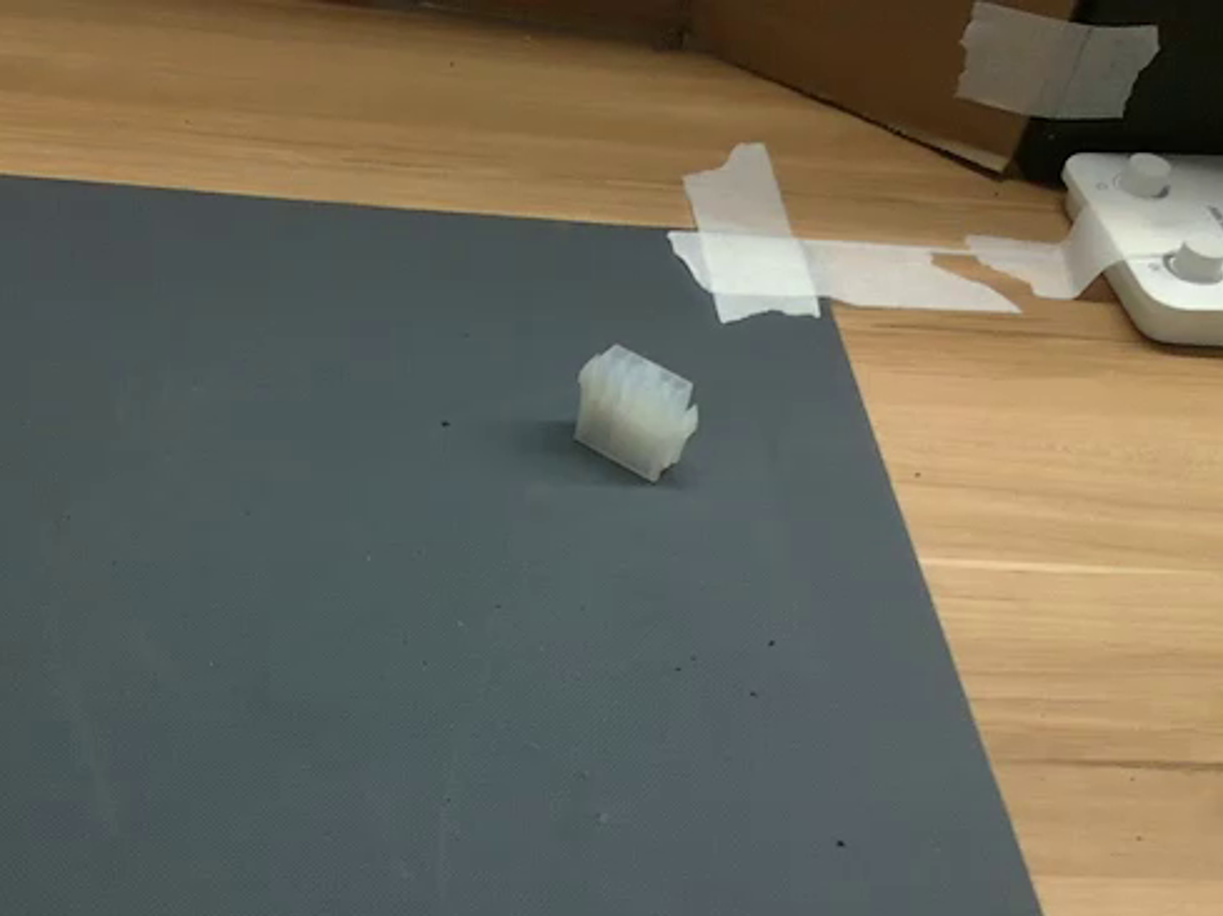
| closer one (the single terminal, the mat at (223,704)) | The mat |
| gripper opening for the single terminal | 3 cm |
